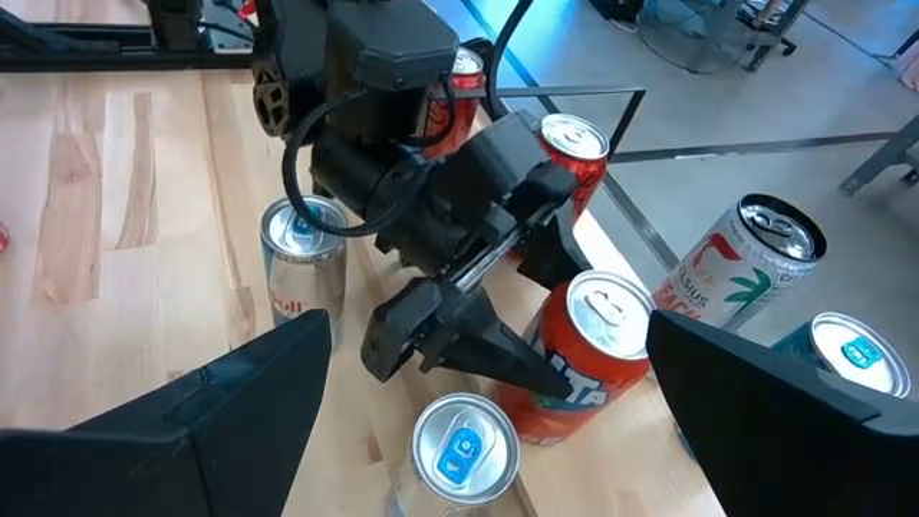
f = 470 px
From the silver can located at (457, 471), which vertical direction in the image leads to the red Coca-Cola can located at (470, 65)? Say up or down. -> up
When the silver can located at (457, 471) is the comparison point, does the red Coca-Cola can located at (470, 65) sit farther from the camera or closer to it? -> farther
